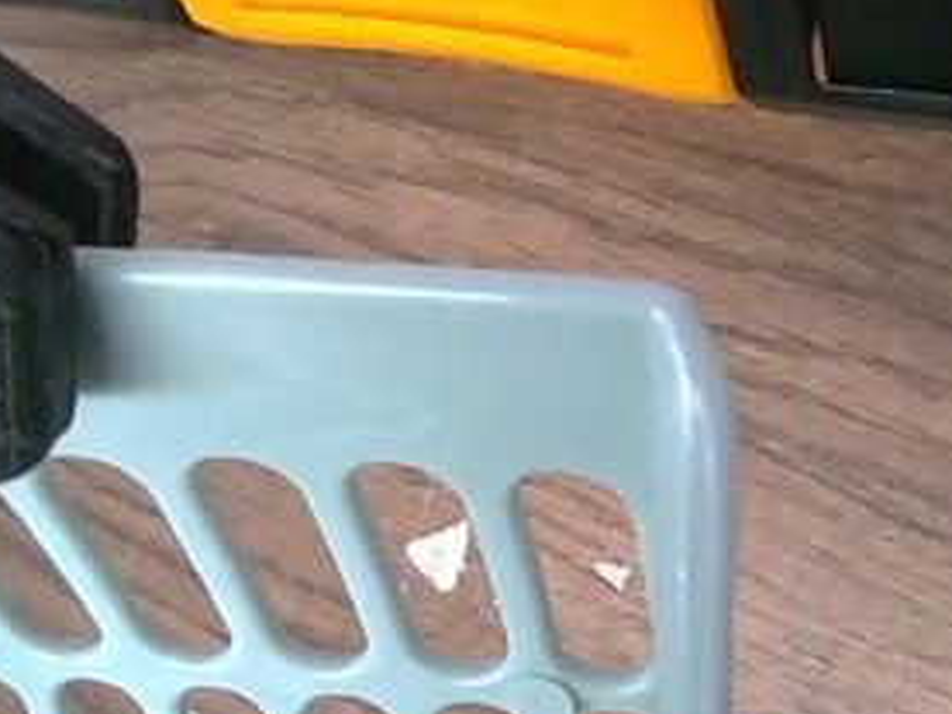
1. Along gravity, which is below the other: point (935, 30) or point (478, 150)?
Point (478, 150)
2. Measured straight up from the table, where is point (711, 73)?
~36 millimeters
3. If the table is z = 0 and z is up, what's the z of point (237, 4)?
~41 millimeters
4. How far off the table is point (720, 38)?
~40 millimeters
